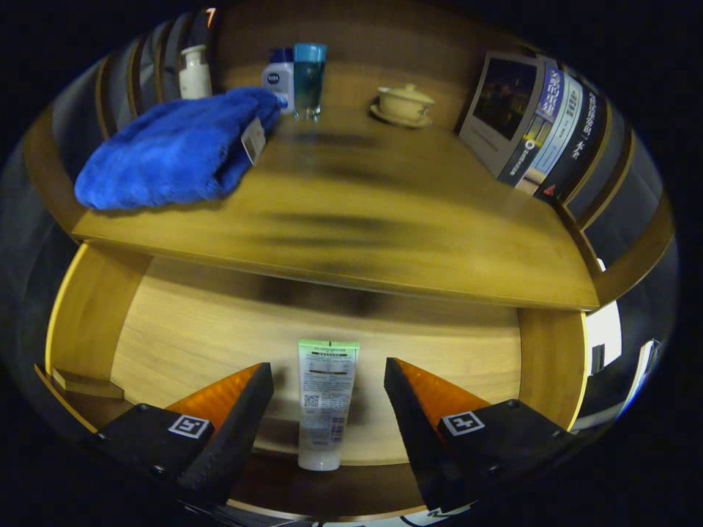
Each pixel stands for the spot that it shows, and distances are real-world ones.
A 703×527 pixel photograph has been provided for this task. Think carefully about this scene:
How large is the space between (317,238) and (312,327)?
0.376ft

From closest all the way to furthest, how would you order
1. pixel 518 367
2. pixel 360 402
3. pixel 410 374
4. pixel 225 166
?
pixel 410 374
pixel 225 166
pixel 360 402
pixel 518 367

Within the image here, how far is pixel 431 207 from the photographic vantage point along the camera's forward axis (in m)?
0.18

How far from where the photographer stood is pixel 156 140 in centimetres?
12.1

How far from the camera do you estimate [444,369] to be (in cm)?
20.8

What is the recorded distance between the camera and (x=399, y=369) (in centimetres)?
12.9

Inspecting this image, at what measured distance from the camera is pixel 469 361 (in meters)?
0.22

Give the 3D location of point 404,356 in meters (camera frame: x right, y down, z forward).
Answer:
(0.053, 0.102, 0.212)

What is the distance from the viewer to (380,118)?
12.10 inches

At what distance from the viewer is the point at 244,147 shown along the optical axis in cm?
16.0

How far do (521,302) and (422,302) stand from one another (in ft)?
0.40

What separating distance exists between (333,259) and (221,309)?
15.1 cm

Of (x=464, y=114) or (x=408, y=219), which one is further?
(x=464, y=114)

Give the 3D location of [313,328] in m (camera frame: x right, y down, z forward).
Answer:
(-0.035, 0.070, 0.216)

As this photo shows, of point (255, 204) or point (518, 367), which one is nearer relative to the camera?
point (255, 204)

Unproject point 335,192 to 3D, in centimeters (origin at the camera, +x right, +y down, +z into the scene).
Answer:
(-1.1, -6.1, 17.2)

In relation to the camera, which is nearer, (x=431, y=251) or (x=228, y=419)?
(x=228, y=419)

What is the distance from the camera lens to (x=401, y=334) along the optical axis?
0.23m

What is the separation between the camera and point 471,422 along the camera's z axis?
2.35 inches

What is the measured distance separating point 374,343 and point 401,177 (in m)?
0.18

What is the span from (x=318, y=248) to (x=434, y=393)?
111 mm

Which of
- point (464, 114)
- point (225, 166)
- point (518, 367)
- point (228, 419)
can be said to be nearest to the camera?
point (228, 419)
